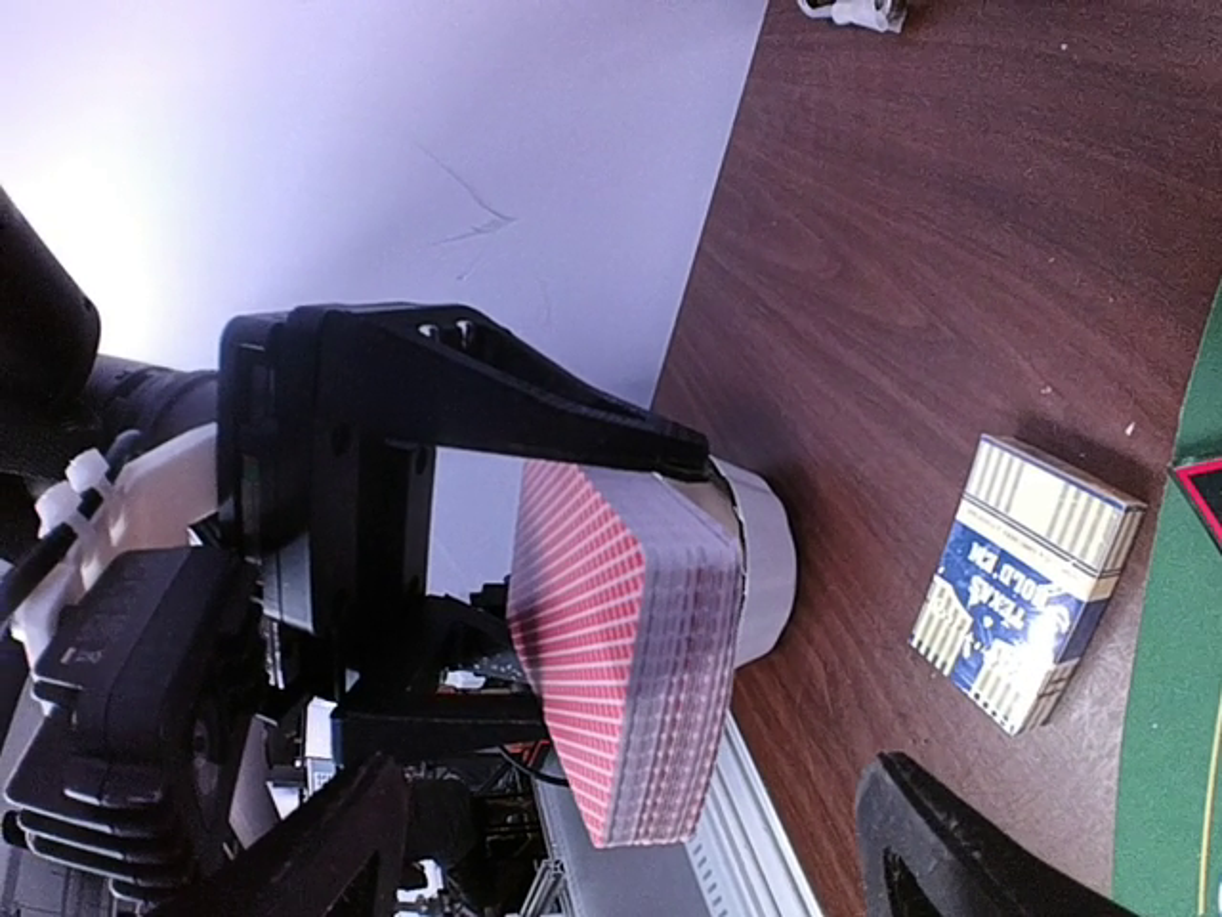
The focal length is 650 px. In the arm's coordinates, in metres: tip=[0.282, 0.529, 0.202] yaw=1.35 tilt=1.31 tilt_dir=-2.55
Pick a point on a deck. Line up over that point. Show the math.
Deck: at (629, 648)
Going straight down, the gripper lands at: (630, 801)
Gap right in the picture ≈ 0.007 m
Gap up in the picture ≈ 0.025 m
Picture right, in the arm's axes = (cos(yaw), sin(yaw)) = (cos(1.35), sin(1.35)) = (0.219, 0.976)
Picture up, in the arm's axes = (-sin(yaw), cos(yaw)) = (-0.976, 0.219)
Move = gap right * picture right + gap up * picture up = 0.007 * (0.219, 0.976) + 0.025 * (-0.976, 0.219) = (-0.023, 0.012) m
Goal = tip + move = (0.282, 0.529) + (-0.023, 0.012) = (0.259, 0.541) m
Distance to move = sqrt((-0.023)^2 + 0.012^2) = 0.026 m
Lined up to begin with (within 0.02 m)? 0.026 >= 0.02, so no
